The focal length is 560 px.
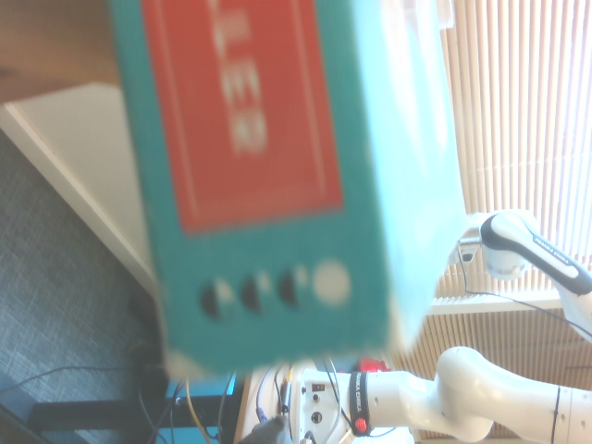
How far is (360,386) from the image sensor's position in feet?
3.466

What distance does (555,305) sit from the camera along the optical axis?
5.333 feet

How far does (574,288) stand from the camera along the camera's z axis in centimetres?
102.6

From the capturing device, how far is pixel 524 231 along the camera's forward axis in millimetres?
1112

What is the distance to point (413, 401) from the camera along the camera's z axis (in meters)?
1.038

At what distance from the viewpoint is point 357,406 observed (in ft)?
3.450

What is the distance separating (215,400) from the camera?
1.200 meters

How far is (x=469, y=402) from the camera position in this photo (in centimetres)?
100.3

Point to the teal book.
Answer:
(278, 166)
